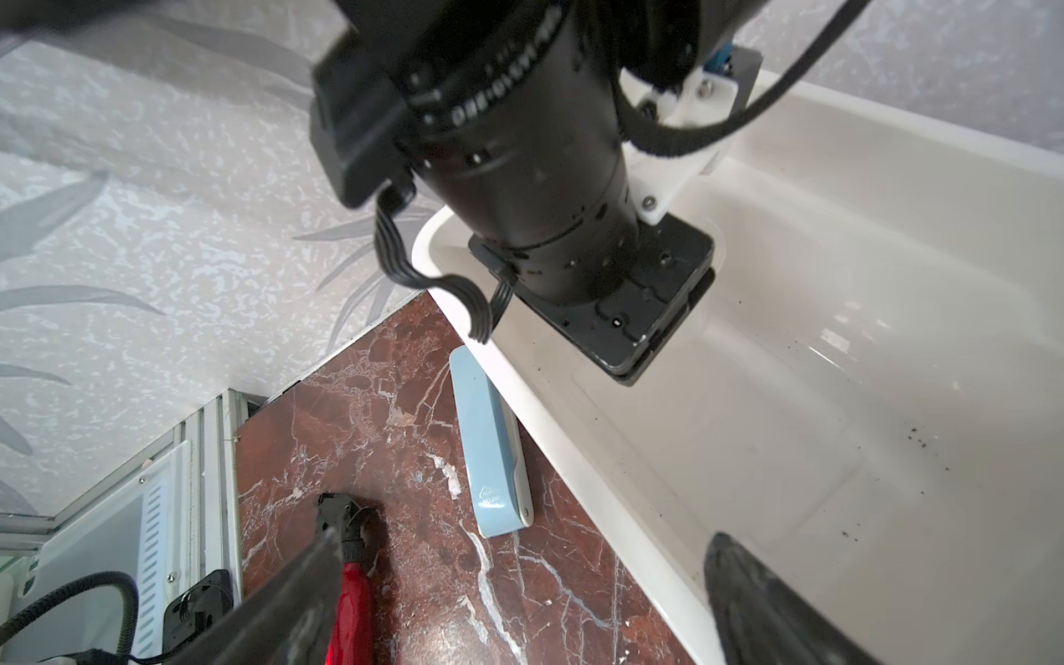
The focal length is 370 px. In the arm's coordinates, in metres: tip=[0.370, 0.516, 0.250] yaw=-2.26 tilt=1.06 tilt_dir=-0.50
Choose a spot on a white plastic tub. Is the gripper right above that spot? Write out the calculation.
White plastic tub: pixel (840, 421)
Where the gripper would land: (611, 571)
Offset right in the picture ≈ 0.180 m
Offset up in the picture ≈ 0.088 m
Picture right, in the arm's axes = (cos(yaw), sin(yaw)) = (cos(-2.26), sin(-2.26)) = (-0.636, -0.772)
Picture up, in the arm's axes = (-sin(yaw), cos(yaw)) = (0.772, -0.636)
Move = offset right * picture right + offset up * picture up = 0.180 * (-0.636, -0.772) + 0.088 * (0.772, -0.636) = (-0.047, -0.195) m
Goal = tip + move = (0.370, 0.516) + (-0.047, -0.195) = (0.323, 0.321) m
Distance to move = sqrt((-0.047)^2 + (-0.195)^2) = 0.201 m
Lined up (within 0.02 m)? 0.201 >= 0.02, so no
